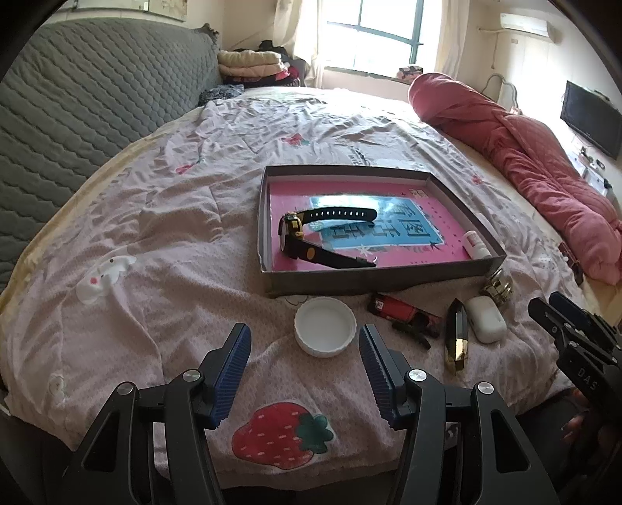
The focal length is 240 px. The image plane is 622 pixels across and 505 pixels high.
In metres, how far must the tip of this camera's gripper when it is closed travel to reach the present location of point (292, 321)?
0.070

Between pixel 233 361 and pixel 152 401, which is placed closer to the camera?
pixel 152 401

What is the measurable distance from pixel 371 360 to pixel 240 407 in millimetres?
107

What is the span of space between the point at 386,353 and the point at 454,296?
198 mm

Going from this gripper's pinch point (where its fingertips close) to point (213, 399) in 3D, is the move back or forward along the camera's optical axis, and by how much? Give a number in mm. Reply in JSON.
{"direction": "back", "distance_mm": 65}

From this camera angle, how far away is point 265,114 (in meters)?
0.665

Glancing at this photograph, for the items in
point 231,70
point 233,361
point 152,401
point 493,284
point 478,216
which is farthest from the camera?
point 231,70

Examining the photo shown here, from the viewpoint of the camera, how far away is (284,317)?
19.7 cm

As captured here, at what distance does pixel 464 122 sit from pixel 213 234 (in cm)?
113.1

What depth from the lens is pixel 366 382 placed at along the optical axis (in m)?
0.170

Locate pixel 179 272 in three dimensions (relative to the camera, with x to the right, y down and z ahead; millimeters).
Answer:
(-127, 6, 214)

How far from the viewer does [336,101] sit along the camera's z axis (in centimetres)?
96.2

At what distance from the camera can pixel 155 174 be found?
378 mm

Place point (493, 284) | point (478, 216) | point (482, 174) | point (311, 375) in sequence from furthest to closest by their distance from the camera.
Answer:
1. point (482, 174)
2. point (478, 216)
3. point (493, 284)
4. point (311, 375)

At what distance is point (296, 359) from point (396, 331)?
94 millimetres

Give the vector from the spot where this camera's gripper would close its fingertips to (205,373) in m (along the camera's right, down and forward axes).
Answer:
(-0.037, 0.004, -0.055)

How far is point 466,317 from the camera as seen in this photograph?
0.654 ft

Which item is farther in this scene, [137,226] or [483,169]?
[483,169]

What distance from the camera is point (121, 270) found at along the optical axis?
20.8cm

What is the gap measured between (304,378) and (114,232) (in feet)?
1.006

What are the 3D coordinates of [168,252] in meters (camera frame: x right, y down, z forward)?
(-0.158, -0.016, 0.242)

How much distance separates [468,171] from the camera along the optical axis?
0.503 meters

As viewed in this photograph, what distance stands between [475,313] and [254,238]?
264mm

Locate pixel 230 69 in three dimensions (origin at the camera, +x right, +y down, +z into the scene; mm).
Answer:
(-572, -1481, 1279)

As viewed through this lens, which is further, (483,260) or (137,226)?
(137,226)

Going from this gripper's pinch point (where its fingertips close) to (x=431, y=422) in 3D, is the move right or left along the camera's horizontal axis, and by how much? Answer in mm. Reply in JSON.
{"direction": "right", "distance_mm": 36}

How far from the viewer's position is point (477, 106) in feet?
2.150
